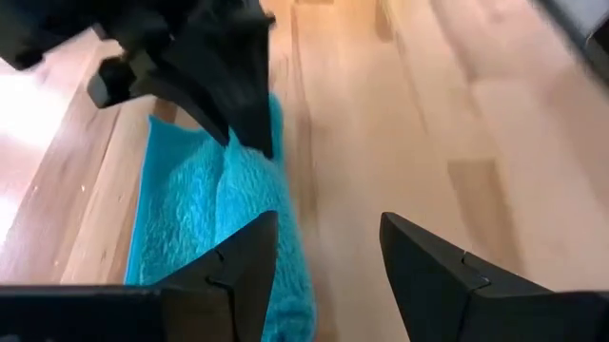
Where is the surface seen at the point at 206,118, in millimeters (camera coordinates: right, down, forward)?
(-55, -30, 169)

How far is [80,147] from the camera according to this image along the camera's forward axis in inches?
8.86

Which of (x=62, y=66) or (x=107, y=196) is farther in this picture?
(x=62, y=66)

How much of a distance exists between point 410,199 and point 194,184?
13.5 cm

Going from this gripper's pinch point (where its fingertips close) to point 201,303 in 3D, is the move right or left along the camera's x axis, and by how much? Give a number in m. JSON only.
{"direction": "left", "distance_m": 0.025}

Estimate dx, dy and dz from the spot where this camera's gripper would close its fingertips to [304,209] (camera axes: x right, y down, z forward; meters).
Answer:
(-0.011, 0.003, 0.080)

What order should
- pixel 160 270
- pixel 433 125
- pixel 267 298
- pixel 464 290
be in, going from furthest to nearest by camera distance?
pixel 433 125 → pixel 160 270 → pixel 267 298 → pixel 464 290

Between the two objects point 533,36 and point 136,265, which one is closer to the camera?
point 136,265

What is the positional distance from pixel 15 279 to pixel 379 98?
0.258m

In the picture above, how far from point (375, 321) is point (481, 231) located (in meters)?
0.083

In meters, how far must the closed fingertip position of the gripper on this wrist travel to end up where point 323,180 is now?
0.092

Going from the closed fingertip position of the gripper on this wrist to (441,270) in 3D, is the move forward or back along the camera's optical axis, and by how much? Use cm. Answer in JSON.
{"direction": "back", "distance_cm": 4.0}

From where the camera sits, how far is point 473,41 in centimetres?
27.5

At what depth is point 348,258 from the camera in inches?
6.78

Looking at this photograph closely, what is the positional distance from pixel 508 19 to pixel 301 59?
0.673 feet

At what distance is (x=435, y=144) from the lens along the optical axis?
0.214 m

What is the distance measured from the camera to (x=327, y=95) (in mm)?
242

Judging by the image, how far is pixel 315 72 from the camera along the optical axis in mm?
257

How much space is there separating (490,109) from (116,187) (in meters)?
0.273

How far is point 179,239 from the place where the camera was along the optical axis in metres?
0.175

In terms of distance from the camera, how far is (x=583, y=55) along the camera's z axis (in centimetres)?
25.6

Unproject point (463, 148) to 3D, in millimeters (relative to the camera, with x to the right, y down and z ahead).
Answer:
(108, -17, 211)

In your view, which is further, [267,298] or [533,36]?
[533,36]

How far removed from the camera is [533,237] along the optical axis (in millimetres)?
176

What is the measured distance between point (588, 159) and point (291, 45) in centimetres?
24.0

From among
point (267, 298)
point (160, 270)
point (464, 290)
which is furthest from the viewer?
point (160, 270)

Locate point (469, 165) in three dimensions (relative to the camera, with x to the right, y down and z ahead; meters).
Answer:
(0.108, -0.005, 0.204)
